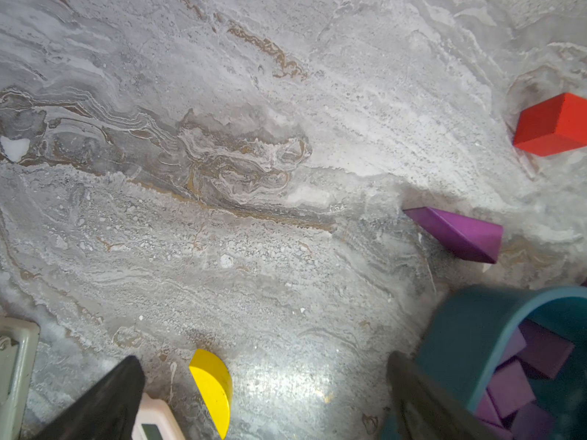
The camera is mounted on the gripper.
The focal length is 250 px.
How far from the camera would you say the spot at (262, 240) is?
19.1 cm.
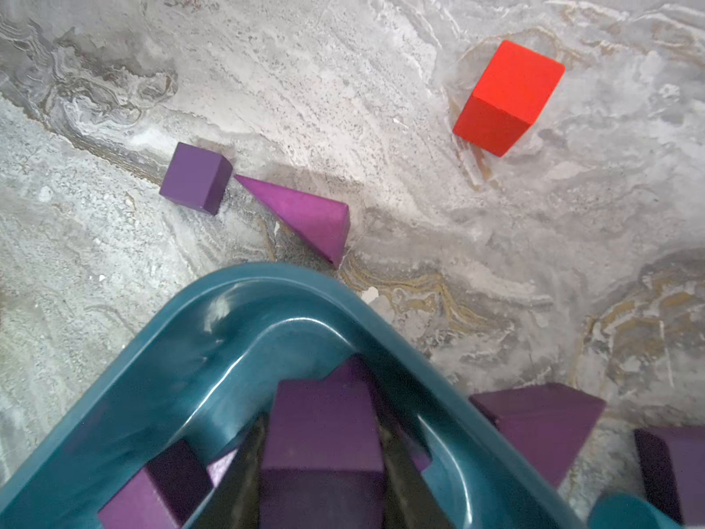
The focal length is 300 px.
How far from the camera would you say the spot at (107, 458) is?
12.0 cm.
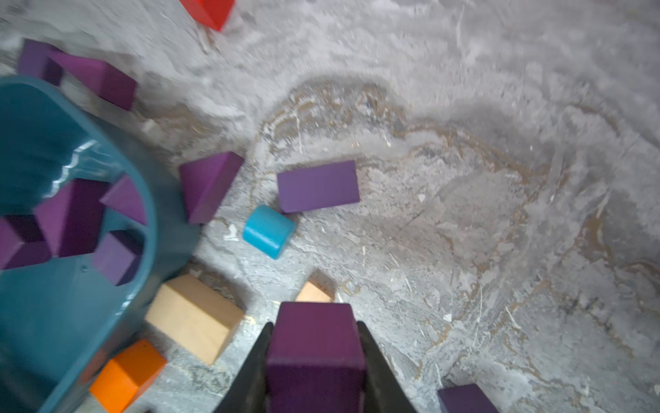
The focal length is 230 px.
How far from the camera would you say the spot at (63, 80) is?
21.7 cm.
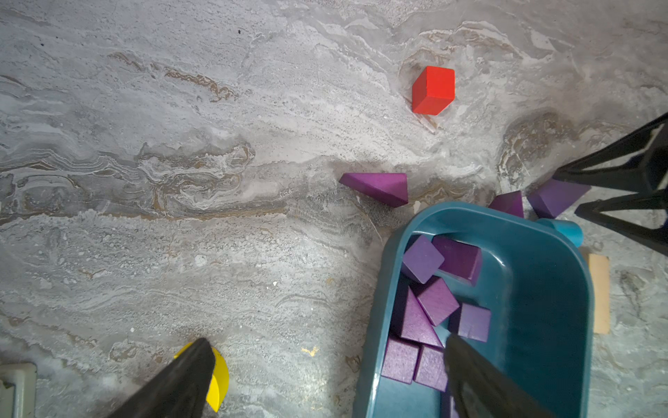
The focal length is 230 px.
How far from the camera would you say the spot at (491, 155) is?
25.5 cm.
